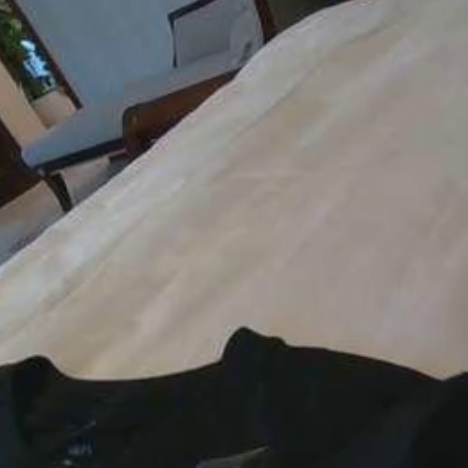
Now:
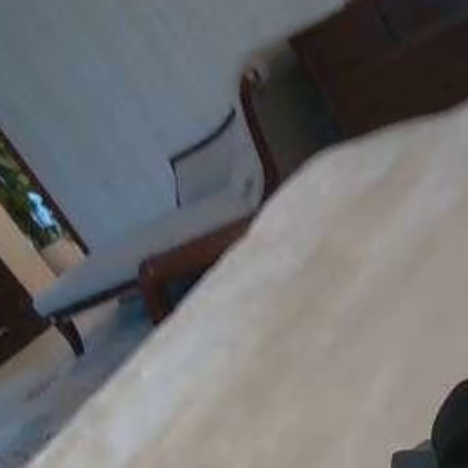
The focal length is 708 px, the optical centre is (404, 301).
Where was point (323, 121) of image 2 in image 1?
out of view
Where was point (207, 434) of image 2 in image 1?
[155, 248]
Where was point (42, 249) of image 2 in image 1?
[33, 99]
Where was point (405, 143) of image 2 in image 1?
[399, 1]
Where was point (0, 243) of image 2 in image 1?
out of view
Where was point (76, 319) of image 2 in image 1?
[65, 174]
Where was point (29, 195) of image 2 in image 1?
[22, 41]
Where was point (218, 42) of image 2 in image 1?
out of view
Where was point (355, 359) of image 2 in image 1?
[305, 187]
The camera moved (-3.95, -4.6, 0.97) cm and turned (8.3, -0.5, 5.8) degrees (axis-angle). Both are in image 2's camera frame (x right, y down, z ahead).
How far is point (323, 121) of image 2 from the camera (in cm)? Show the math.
Same point in image 1: out of view, so can't triangulate
Estimated depth ≈ 317.1 cm
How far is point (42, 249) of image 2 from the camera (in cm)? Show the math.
Same point in image 1: (33, 99)
Lens distortion: small
Without the rotation = (33, 99) rotated by (-8.3, 0.5, -5.8) degrees = (38, 243)
Parallax in y = 243 - 249 = -6 px, too small to triangulate
Estimated depth ≈ 505.1 cm
